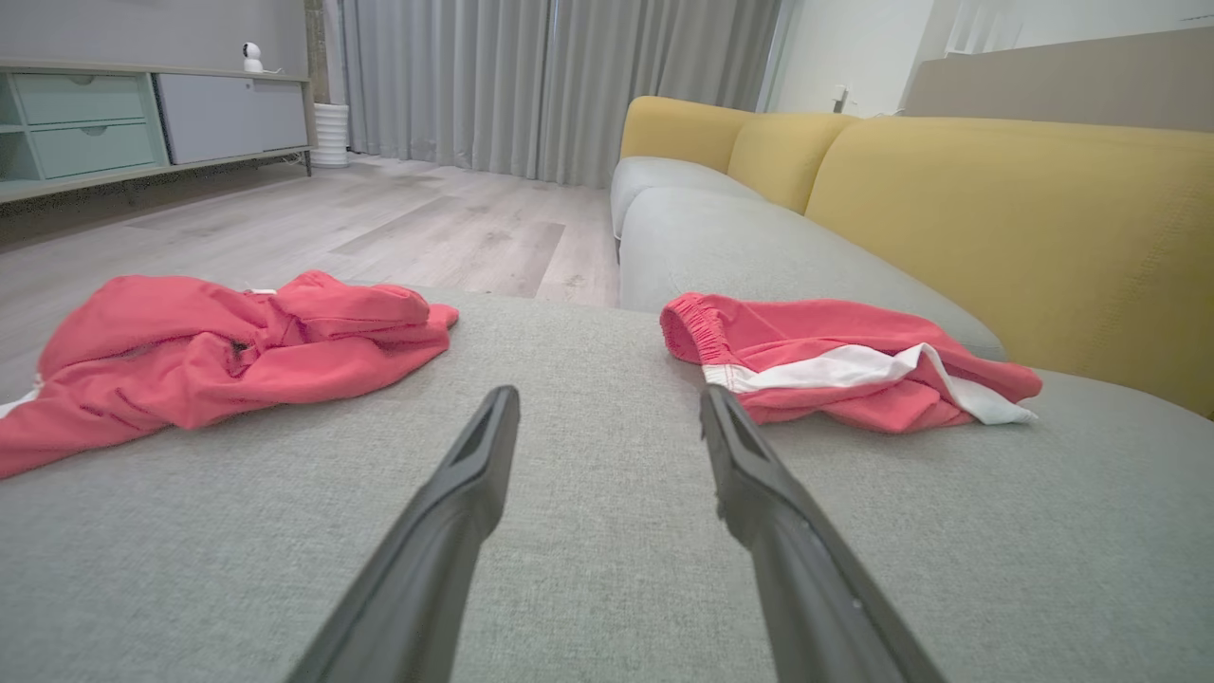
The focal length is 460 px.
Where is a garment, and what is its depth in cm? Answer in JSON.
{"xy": [857, 361], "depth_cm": 31.3}
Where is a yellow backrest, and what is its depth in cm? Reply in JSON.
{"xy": [1043, 216], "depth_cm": 71.7}
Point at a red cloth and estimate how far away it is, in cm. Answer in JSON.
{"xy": [183, 352], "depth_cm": 25.8}
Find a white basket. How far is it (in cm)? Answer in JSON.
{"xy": [330, 157], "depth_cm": 282.4}
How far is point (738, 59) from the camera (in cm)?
326.7
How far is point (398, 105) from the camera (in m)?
3.39
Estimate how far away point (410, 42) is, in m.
3.20
